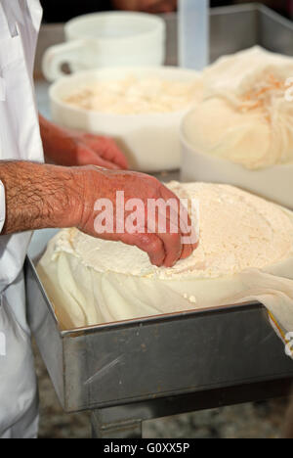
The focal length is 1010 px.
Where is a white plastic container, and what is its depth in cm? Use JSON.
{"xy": [126, 129], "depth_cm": 152.2}
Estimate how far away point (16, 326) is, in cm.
124.1
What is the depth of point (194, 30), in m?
1.794
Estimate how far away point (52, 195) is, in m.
1.073
